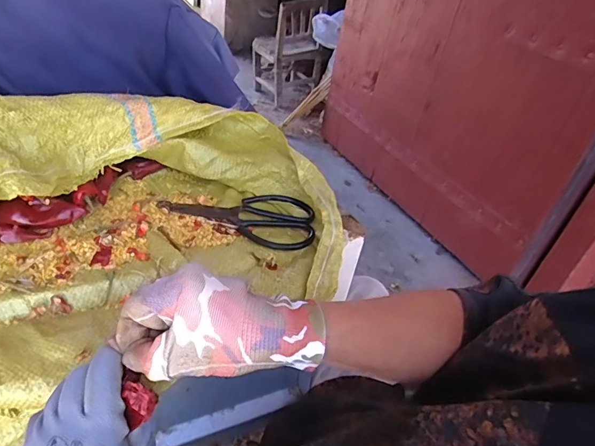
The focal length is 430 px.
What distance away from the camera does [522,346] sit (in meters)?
0.301

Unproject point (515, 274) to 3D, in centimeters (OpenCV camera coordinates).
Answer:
(59.5, 14.1, 127.5)

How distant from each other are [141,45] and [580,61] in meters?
0.975

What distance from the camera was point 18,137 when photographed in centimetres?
40.9

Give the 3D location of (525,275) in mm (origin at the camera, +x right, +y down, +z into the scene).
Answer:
(613, 143, 1259)

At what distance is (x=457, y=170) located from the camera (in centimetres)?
148.8

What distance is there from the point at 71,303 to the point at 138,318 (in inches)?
6.46

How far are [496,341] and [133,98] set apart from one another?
0.448m

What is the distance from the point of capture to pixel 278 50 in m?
2.334

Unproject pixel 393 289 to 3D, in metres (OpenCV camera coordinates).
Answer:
(0.286, 0.202, 1.364)

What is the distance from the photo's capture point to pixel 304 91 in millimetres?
2644

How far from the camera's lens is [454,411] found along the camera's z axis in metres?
0.270

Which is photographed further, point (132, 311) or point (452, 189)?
point (452, 189)

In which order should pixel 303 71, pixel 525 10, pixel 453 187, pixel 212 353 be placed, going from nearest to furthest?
pixel 212 353 < pixel 525 10 < pixel 453 187 < pixel 303 71

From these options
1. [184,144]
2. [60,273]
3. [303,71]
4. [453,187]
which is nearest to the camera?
[60,273]

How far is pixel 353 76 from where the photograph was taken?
72.39 inches

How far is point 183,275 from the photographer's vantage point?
0.269 m

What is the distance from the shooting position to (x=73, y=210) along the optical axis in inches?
17.59

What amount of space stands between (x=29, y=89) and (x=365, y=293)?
568 mm

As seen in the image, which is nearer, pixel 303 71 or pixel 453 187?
pixel 453 187

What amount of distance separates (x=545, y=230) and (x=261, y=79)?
6.232 feet

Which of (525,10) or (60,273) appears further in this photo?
(525,10)

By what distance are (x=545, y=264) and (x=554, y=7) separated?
634mm
